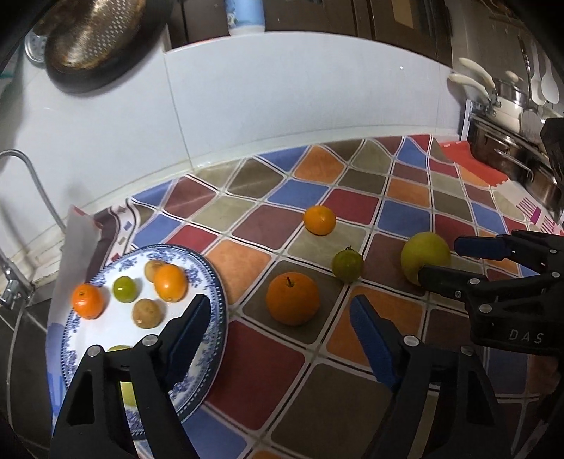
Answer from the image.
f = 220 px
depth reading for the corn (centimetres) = Not in frame.
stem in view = Yes.
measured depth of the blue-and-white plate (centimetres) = 18.5
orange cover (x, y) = Orange cover not visible.
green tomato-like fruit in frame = Yes.
